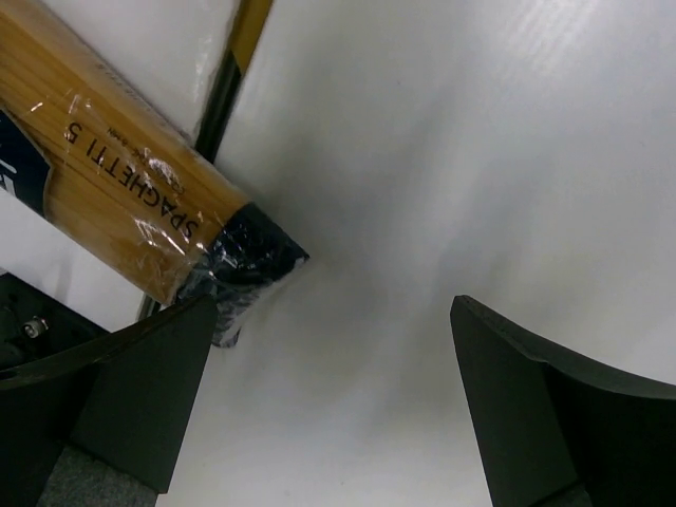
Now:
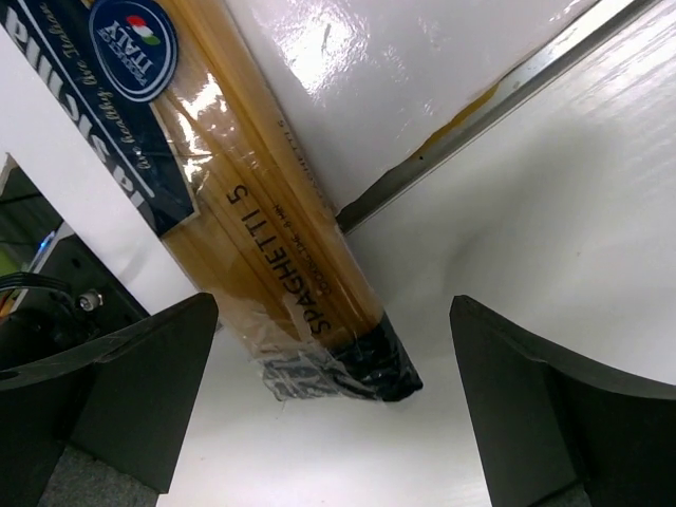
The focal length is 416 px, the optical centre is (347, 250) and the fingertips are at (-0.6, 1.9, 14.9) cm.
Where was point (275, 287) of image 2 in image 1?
[139, 208]
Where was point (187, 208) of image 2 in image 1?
[44, 168]
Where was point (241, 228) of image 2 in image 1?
[89, 164]
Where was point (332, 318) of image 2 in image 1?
[195, 215]
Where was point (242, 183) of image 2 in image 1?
[73, 120]
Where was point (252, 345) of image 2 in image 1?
[157, 286]
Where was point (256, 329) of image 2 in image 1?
[148, 264]
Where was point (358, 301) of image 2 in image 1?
[214, 192]
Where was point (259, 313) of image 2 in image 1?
[140, 243]
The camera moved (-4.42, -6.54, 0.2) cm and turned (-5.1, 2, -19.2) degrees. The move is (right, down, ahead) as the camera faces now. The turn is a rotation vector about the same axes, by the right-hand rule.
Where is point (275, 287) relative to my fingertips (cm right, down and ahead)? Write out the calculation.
In image 1: (139, 208)
Lens distortion: small
Corrected for the turn = (139, 208) rotated by (5.1, -2, 19.2) degrees = (149, 98)
Disparity in y = 98 - 287 = -189 px
Pixels from centre = 98 - 250 = -152 px
Depth = (focal length * move down - pixels from centre * move ahead) / disparity = (416 * (-6.54) - (-152) * 0.2) / (-189) = (-2720.64 - (-30.4)) / (-189) = -2690.24 / (-189) = 14.2 cm
Right of the camera = (x - centre x) * depth / focal length = (275 - 347) * 14.2 / 416 = -2.5 cm
Down from the camera = (y - centre y) * depth / focal length = (287 - 250) * 14.2 / 416 = 1.3 cm
From the fingertips = (right, down, depth) - fingertips = (-2.5, 1.3, 14.2) - (-0.6, 1.9, 14.9) = (-1.9, -0.6, -0.7) cm
Would closing now pinch that exact spot? yes
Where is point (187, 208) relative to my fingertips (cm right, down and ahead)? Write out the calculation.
In image 1: (44, 168)
Lens distortion: small
Corrected for the turn = (44, 168) rotated by (5.1, -2, 19.2) degrees = (64, 22)
Disparity in y = 22 - 208 = -186 px
Pixels from centre = 22 - 250 = -228 px
Depth = (focal length * move down - pixels from centre * move ahead) / disparity = (416 * (-6.54) - (-228) * 0.2) / (-186) = (-2720.64 - (-45.6)) / (-186) = -2675.04 / (-186) = 14.4 cm
Right of the camera = (x - centre x) * depth / focal length = (187 - 347) * 14.4 / 416 = -5.5 cm
Down from the camera = (y - centre y) * depth / focal length = (208 - 250) * 14.4 / 416 = -1.5 cm
From the fingertips = (right, down, depth) - fingertips = (-5.5, -1.5, 14.4) - (-0.6, 1.9, 14.9) = (-4.9, -3.4, -0.5) cm
Would closing now pinch that exact spot? no
